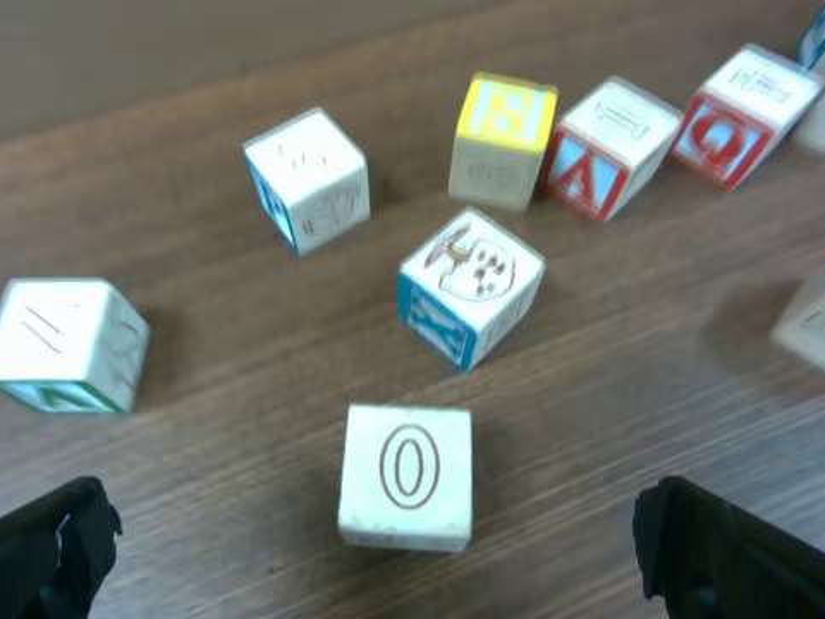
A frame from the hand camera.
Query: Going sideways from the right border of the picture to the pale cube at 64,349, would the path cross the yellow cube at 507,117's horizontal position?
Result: yes
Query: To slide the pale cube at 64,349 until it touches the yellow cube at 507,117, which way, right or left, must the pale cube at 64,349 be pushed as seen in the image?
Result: right
